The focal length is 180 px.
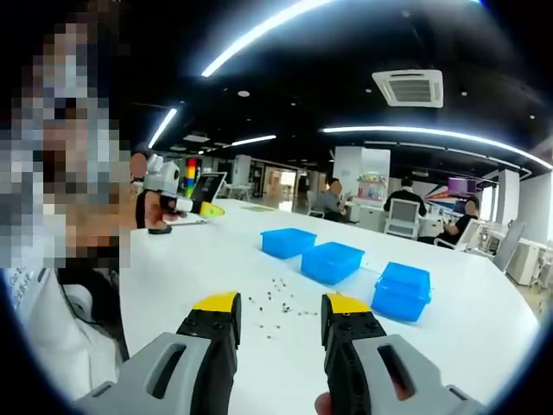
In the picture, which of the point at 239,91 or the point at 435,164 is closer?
the point at 239,91

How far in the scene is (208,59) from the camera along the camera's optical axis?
1769 millimetres

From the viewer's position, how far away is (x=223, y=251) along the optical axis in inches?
21.00

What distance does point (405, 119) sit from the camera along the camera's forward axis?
8.174ft

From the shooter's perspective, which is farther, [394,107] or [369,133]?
[369,133]

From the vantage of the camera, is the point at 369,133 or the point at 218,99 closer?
the point at 218,99

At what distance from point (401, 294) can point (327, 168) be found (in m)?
4.67

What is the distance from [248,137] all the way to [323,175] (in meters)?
2.25

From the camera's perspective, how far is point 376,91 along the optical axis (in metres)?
2.02

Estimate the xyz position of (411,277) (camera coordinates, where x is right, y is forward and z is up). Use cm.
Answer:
(33.7, 35.7, -17.7)

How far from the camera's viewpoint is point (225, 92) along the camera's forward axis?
2.77 meters

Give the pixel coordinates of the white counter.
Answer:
[484,319]

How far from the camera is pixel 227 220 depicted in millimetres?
941

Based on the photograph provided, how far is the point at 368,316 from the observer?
0.07 metres

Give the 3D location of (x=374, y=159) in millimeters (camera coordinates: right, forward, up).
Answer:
(2145, 3682, 1131)

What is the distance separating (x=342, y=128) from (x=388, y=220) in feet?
7.75

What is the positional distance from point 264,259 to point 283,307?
221 millimetres

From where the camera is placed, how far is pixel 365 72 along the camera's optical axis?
1678mm
